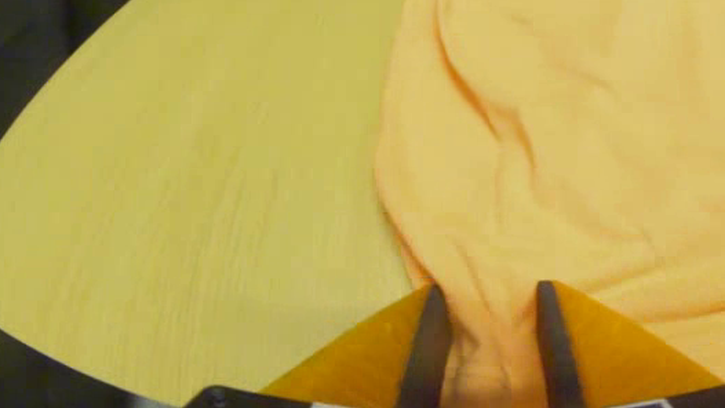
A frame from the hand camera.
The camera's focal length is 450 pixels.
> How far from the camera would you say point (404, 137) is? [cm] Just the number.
23.1
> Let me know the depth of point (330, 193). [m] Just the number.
0.230
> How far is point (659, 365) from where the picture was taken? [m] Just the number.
0.088
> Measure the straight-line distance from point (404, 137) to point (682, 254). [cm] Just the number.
15.4
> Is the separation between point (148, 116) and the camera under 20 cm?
no
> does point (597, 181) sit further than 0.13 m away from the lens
yes
